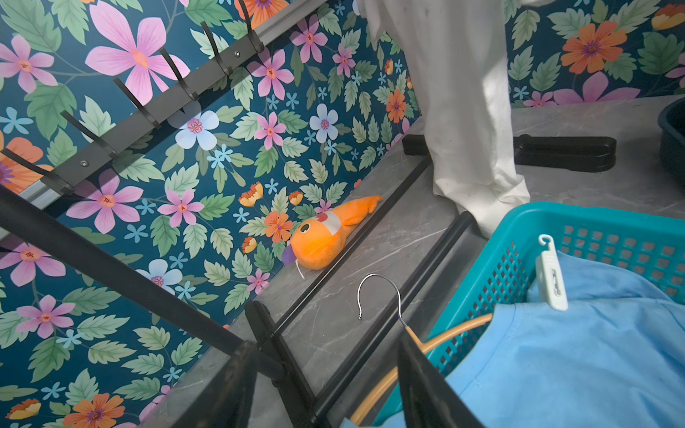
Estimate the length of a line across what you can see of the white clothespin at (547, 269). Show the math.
Actual span ≈ 7.8 cm
Endpoints: (540, 235), (556, 310)
Apparent span = √((556 − 540)² + (310 − 235)²) = 77 px
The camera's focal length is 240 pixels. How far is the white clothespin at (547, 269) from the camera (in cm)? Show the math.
Depth = focal length × actual span ÷ apparent span = 240 × 7.8 ÷ 77 = 24.3 cm
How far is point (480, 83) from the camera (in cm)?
26.0
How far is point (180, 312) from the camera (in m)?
0.26
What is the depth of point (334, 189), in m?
0.67
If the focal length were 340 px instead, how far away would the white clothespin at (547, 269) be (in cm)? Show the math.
Depth = focal length × actual span ÷ apparent span = 340 × 7.8 ÷ 77 = 34.4 cm
